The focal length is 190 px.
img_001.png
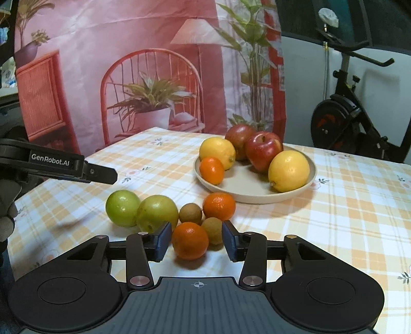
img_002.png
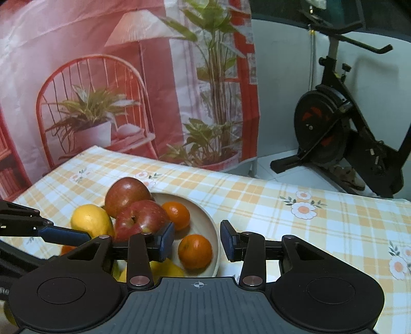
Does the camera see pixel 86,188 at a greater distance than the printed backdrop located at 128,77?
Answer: No.
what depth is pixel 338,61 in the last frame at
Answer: 68.8 cm.
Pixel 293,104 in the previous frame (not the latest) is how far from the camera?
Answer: 127.7 cm.
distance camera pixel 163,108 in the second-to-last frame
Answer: 70.8 cm.
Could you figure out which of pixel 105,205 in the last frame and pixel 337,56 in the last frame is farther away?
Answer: Pixel 337,56 in the last frame.
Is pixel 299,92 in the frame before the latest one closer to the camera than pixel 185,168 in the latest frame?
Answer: No.
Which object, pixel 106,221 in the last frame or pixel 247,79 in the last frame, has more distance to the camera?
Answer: Pixel 247,79 in the last frame.
